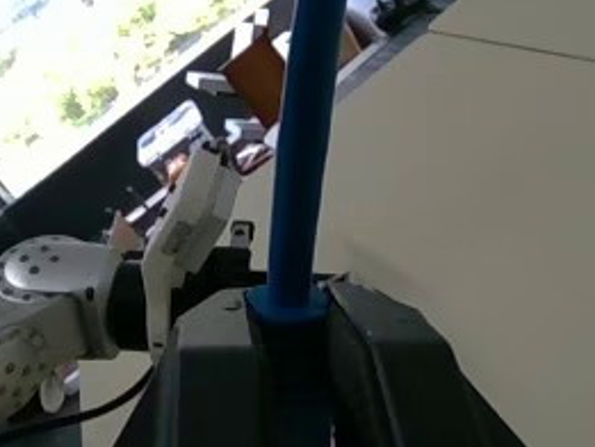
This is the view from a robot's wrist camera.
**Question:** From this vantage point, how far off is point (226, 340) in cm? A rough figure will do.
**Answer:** ~8 cm.

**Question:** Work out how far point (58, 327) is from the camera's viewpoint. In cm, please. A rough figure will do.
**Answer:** ~41 cm.

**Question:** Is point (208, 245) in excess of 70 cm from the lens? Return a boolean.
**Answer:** False

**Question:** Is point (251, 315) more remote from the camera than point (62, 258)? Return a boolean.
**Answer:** False

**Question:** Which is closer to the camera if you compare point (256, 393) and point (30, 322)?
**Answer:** Point (256, 393).

